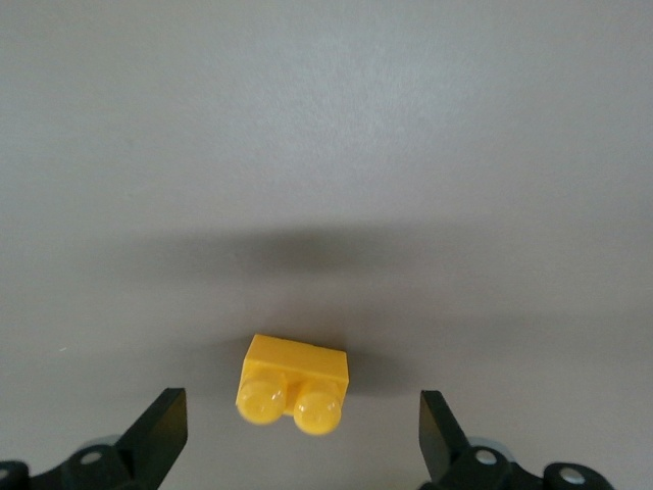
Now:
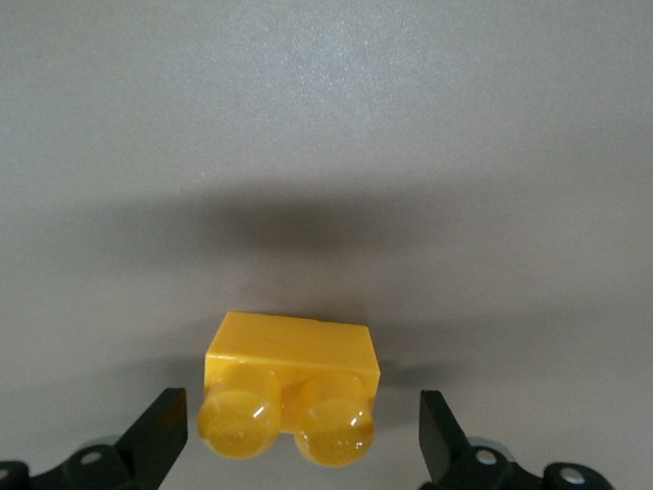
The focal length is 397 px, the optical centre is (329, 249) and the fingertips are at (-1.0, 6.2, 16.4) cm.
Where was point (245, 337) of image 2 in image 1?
[268, 350]
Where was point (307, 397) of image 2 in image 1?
[302, 391]
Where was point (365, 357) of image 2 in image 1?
[341, 371]
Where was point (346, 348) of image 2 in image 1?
[330, 364]
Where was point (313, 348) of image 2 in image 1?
[309, 363]
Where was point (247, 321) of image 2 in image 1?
[269, 340]
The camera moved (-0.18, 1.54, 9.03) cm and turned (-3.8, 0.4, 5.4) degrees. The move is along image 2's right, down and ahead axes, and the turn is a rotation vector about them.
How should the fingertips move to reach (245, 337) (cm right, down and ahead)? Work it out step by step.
Same point in image 1: (268, 350)
Lens distortion: small
Corrected for the turn = (268, 350) rotated by (3.8, -0.4, -5.4) degrees = (275, 328)
Shift in x = 275 - 245 = 30 px
Pixels from centre = 275 - 329 = -54 px
Depth = (focal length * move right - pixels from centre * move ahead) / shift = (397 * (-0.18) - (-54) * 9.03) / 30 = (-71.46 - (-487.62)) / 30 = 416.16 / 30 = 13.9 cm
Right of the camera = (x - centre x) * depth / focal length = (245 - 329) * 13.9 / 397 = -2.9 cm
Down from the camera = (y - centre y) * depth / focal length = (337 - 249) * 13.9 / 397 = 3.1 cm
Offset = (right, down, depth) - fingertips = (-2.9, 3.1, 13.9) - (-1.0, 6.2, 16.4) = (-1.9, -3.1, -2.5) cm
If I closed now, would that point be between the fingertips? no
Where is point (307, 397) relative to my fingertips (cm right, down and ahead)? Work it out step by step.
Same point in image 1: (302, 391)
Lens distortion: small
Corrected for the turn = (302, 391) rotated by (3.8, -0.4, -5.4) degrees = (312, 364)
Shift in y = 364 - 397 = -33 px
Pixels from centre = 364 - 249 = 115 px
Depth = (focal length * move down - pixels from centre * move ahead) / shift = (397 * 1.54 - 115 * 9.03) / (-33) = (611.38 - 1038.45) / (-33) = -427.07 / (-33) = 12.9 cm
Right of the camera = (x - centre x) * depth / focal length = (307 - 329) * 12.9 / 397 = -0.7 cm
Down from the camera = (y - centre y) * depth / focal length = (397 - 249) * 12.9 / 397 = 4.8 cm
Offset = (right, down, depth) - fingertips = (-0.7, 4.8, 12.9) - (-1.0, 6.2, 16.4) = (0.3, -1.4, -3.5) cm
If I closed now, would that point be between the fingertips? maybe
